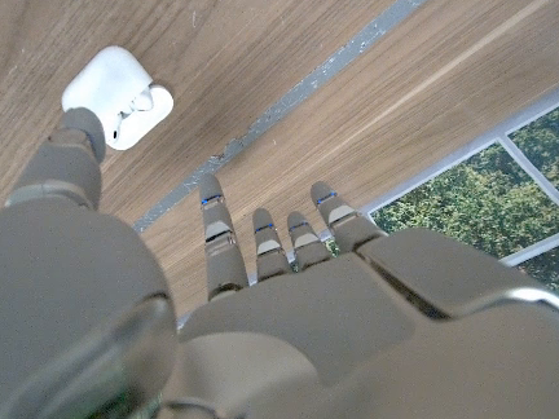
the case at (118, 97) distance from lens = 16.4 cm
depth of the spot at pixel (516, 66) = 34.4 cm
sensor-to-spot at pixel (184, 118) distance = 22.5 cm
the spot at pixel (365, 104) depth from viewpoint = 29.6 cm
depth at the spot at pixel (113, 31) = 16.1 cm
